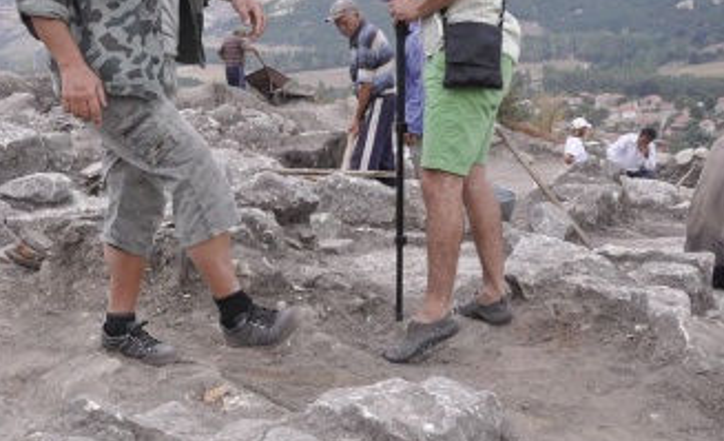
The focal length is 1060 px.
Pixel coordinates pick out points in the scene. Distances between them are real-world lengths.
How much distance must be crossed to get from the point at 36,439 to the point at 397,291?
2187 mm

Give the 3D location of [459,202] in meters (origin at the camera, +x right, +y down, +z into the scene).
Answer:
(0.38, -0.07, 4.26)

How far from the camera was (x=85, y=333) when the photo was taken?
4.14 meters

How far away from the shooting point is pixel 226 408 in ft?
10.9

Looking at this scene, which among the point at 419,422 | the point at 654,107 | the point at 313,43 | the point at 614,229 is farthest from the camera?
the point at 313,43

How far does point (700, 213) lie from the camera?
224 inches

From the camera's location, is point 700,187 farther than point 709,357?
Yes

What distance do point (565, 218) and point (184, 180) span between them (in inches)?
174

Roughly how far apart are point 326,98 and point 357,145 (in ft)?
33.5

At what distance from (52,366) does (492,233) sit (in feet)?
6.19

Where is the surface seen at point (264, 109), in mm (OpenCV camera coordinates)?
(-1250, -1416, 13494)

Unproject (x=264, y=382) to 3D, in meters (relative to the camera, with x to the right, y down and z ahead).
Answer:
(-0.35, 0.57, 3.73)

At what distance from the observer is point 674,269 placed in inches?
209

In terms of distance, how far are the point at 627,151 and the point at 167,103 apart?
33.1 ft

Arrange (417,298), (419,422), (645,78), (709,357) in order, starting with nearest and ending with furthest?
(419,422)
(709,357)
(417,298)
(645,78)

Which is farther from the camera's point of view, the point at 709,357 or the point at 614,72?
the point at 614,72

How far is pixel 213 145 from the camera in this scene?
9.20m

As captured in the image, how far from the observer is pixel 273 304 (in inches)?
180

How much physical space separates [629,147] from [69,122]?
7.06m

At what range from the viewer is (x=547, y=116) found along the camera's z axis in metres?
17.9

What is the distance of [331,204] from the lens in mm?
6720

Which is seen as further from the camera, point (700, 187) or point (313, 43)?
point (313, 43)

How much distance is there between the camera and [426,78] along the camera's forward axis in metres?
4.27
